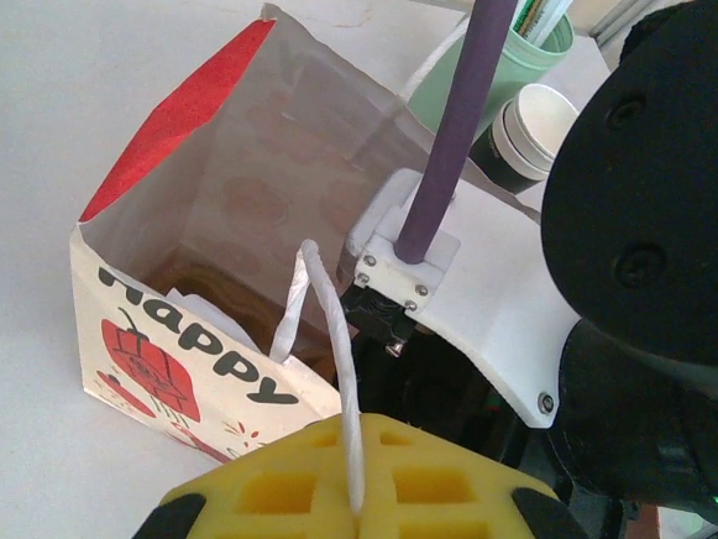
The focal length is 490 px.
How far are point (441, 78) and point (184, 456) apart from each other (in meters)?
0.43

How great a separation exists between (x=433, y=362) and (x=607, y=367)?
0.06 m

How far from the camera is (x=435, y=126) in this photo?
1.794 ft

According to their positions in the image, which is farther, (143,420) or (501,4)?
(143,420)

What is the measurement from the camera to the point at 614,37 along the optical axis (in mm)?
848

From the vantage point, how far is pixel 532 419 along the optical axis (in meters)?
0.14

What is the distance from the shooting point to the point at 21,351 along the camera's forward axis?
0.32m

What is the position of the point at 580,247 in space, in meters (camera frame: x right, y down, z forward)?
(0.032, -0.003, 0.071)

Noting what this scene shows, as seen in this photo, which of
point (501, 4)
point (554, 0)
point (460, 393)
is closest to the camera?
point (501, 4)

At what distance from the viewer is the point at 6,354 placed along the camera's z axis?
318mm

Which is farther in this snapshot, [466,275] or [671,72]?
[466,275]

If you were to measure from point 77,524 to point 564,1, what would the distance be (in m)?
0.60

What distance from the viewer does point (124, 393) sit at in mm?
270

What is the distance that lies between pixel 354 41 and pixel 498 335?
52.7 cm

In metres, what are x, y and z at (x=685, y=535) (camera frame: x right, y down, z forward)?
(0.337, 0.275, 0.511)

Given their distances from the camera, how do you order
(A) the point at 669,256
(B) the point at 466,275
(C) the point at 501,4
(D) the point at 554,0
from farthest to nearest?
(D) the point at 554,0 → (B) the point at 466,275 → (C) the point at 501,4 → (A) the point at 669,256

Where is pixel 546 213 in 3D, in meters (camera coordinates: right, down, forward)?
(0.030, -0.009, 0.079)

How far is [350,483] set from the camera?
6.6 centimetres

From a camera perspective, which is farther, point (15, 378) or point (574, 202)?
point (15, 378)

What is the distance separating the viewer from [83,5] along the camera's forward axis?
1.431 feet

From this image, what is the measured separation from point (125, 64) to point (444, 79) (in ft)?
1.03

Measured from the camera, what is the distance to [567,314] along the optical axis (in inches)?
5.85

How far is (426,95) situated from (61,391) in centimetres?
44.6
